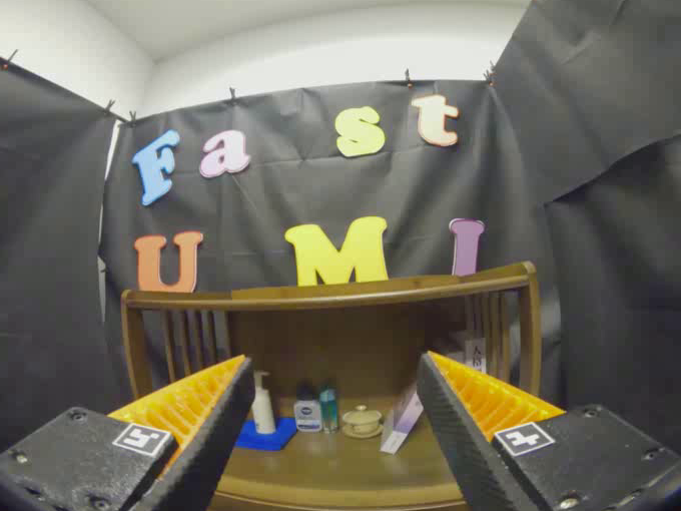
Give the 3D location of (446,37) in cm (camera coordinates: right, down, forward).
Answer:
(65.6, -149.4, 143.5)

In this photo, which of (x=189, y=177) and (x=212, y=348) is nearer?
(x=212, y=348)

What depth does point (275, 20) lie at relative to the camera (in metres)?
1.72

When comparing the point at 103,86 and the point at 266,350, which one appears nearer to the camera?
the point at 266,350

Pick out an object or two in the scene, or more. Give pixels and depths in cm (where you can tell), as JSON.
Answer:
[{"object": "brown wooden cabinet", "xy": [338, 506]}, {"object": "white pump bottle", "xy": [262, 404], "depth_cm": 62.0}, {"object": "low round lidded pot", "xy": [363, 421], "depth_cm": 58.9}, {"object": "pale box", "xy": [403, 422], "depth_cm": 50.3}]

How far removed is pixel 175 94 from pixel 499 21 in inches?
93.84

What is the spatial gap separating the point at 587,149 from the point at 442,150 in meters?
0.55

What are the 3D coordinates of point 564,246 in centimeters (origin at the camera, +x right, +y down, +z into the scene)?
(72.9, -1.4, 86.5)

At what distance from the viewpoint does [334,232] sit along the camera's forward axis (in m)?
1.07

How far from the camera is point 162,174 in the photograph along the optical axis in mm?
1176

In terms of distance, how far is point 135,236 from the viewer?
111.3 cm

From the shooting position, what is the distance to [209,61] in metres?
1.76

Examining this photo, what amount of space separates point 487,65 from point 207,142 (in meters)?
1.54

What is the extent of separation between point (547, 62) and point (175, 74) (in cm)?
241.4

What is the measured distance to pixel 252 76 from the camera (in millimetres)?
1610

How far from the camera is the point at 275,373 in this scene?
695mm

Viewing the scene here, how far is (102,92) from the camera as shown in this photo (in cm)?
147.1

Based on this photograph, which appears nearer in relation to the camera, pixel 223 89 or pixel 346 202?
pixel 346 202
